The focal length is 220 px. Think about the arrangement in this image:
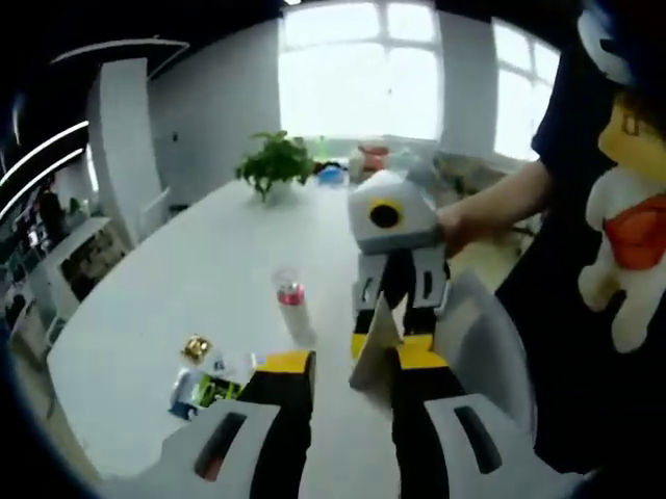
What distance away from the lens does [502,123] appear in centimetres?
166.3

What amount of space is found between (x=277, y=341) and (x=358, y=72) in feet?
8.12

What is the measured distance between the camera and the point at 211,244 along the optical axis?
0.73 meters

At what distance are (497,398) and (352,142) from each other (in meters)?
2.42

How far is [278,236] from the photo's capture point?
0.77 m

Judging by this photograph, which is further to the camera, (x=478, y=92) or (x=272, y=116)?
(x=272, y=116)

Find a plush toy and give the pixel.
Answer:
(624, 239)

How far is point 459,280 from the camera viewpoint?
1.214ft

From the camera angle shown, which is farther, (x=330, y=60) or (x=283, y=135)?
(x=330, y=60)

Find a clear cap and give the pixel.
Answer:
[288,291]

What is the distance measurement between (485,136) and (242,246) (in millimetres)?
2547

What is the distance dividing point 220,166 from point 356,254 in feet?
9.12

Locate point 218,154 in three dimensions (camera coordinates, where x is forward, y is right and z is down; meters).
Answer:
(2.472, -1.619, -1.269)

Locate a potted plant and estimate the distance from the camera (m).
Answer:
(273, 161), 0.901 m

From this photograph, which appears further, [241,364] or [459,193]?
[459,193]

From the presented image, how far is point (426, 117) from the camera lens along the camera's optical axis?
1.93 meters

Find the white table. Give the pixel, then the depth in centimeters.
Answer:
(208, 270), 60.5 centimeters

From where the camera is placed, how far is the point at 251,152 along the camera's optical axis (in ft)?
7.96

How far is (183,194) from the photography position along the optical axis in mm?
2896

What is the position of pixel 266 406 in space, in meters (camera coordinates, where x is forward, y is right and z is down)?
(0.057, -0.024, 0.052)

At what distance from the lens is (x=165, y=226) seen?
2.988ft
